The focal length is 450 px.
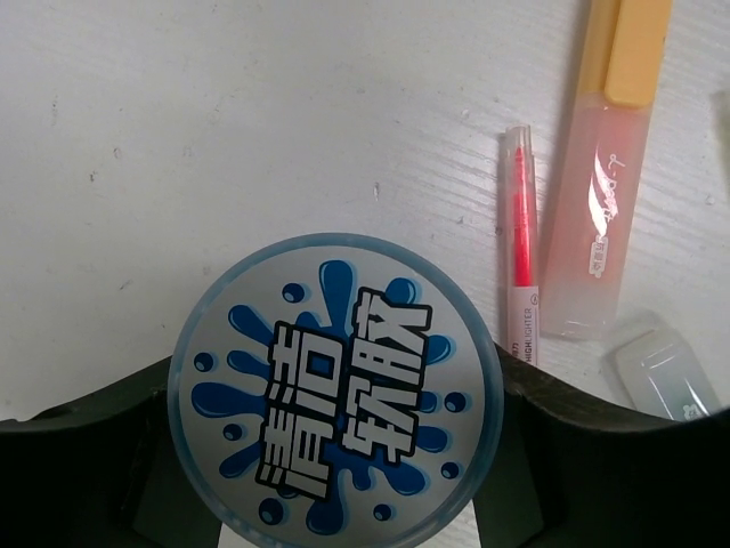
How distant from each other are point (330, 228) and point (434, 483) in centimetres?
9.1

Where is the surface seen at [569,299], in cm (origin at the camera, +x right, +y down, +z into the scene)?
(6.5, 0.6, 14.4)

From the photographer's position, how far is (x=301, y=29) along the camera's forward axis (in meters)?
0.149

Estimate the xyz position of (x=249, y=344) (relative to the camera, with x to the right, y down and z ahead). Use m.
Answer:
(-0.022, 0.012, 0.082)

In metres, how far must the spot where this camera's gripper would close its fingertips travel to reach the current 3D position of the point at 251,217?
0.050

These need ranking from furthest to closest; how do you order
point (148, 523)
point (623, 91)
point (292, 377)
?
point (623, 91) → point (292, 377) → point (148, 523)

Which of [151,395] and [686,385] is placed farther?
[686,385]

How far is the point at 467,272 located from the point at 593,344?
4.9cm

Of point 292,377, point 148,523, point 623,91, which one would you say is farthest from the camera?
point 623,91

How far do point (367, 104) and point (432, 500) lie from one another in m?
0.120

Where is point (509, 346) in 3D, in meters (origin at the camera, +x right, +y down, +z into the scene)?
(0.047, 0.022, 0.148)

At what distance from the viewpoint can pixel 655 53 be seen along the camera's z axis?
0.134 m

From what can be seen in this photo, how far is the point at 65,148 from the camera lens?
15.1 cm

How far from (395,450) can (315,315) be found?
2.9 cm

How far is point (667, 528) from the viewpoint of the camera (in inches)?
1.15

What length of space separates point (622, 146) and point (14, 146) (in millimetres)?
200

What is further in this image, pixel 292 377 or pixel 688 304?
pixel 688 304

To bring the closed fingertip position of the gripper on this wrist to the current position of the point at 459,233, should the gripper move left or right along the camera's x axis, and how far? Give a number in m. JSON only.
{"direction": "right", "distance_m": 0.036}

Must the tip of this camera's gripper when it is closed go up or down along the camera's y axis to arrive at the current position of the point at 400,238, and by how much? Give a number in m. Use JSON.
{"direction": "up", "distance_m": 0.030}

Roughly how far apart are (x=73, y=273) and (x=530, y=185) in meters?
0.157

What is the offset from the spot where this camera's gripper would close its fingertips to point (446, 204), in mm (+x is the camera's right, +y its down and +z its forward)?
(32, -41, 0)

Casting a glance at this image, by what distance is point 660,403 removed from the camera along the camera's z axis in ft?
0.468

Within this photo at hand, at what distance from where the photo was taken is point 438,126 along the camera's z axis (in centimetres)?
14.9

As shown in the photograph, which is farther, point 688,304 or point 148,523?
point 688,304

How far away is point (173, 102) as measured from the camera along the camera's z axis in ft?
0.491

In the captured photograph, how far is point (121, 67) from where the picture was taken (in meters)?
0.150

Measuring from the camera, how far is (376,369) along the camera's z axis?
0.082 metres
